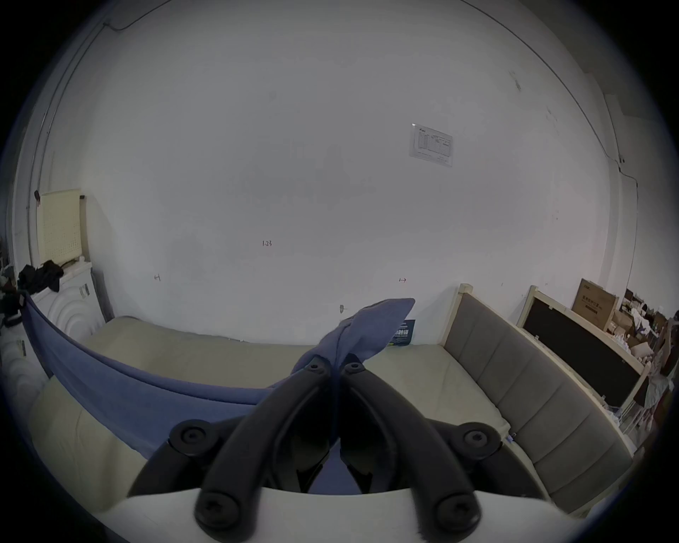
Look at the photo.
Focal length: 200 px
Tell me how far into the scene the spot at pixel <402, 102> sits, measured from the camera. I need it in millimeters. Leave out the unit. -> 650
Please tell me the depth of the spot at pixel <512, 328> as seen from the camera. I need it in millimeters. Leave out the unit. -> 552
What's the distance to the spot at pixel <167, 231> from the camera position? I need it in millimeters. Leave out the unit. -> 713
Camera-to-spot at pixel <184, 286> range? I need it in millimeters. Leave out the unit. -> 799
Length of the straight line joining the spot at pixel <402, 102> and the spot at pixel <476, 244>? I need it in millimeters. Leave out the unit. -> 782
